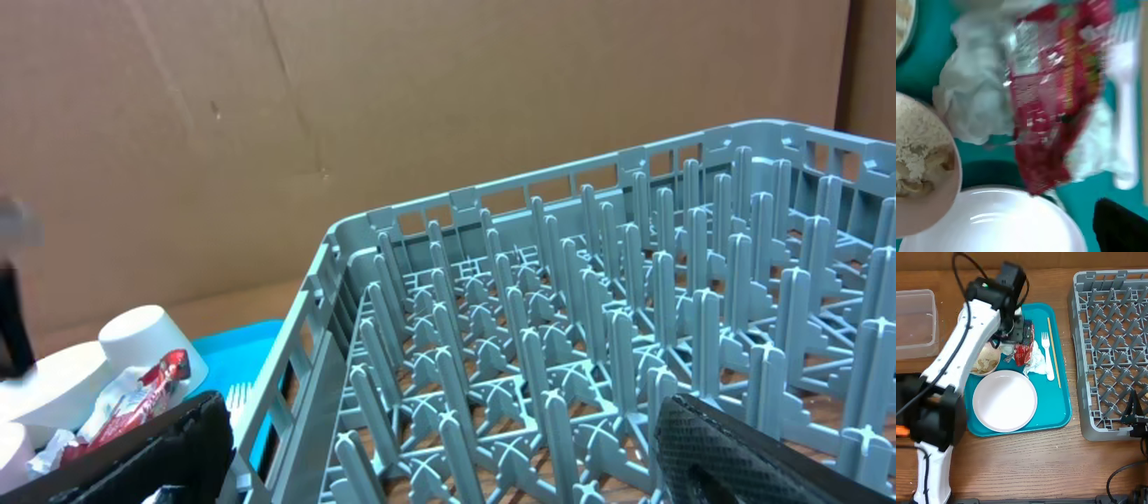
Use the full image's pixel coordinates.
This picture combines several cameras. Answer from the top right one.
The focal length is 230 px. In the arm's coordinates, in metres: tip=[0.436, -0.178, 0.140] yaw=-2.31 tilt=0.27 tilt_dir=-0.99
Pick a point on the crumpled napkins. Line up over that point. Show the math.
Crumpled napkins: at (975, 94)
Going straight down, the gripper lands at: (984, 139)
Gap right in the image ≈ -0.007 m
Gap up in the image ≈ 0.041 m
Image right, in the arm's axes = (cos(yaw), sin(yaw)) = (cos(-2.31), sin(-2.31)) = (-0.674, -0.739)
Image up, in the arm's axes = (-sin(yaw), cos(yaw)) = (0.739, -0.674)
Move = gap right × image right + gap up × image up = -0.007 × (-0.674, -0.739) + 0.041 × (0.739, -0.674) = (0.035, -0.022) m
New position = tip + move = (0.436, -0.178) + (0.035, -0.022) = (0.471, -0.200) m
Length of the move = √(0.035² + (-0.022)²) = 0.041 m
Lined up before the move (within 0.02 m)? 0.041 ≥ 0.02, so no
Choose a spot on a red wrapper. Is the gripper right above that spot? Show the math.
Red wrapper: at (1059, 91)
Going straight down, the gripper lands at: (984, 139)
Gap right in the image ≈ 0.054 m
Gap up in the image ≈ 0.045 m
Image right, in the arm's axes = (cos(yaw), sin(yaw)) = (cos(-2.31), sin(-2.31)) = (-0.674, -0.739)
Image up, in the arm's axes = (-sin(yaw), cos(yaw)) = (0.739, -0.674)
Move = gap right × image right + gap up × image up = 0.054 × (-0.674, -0.739) + 0.045 × (0.739, -0.674) = (-0.003, -0.070) m
New position = tip + move = (0.436, -0.178) + (-0.003, -0.070) = (0.433, -0.248) m
Length of the move = √((-0.003)² + (-0.070)²) = 0.070 m
Lined up (within 0.02 m)? 0.070 ≥ 0.02, so no
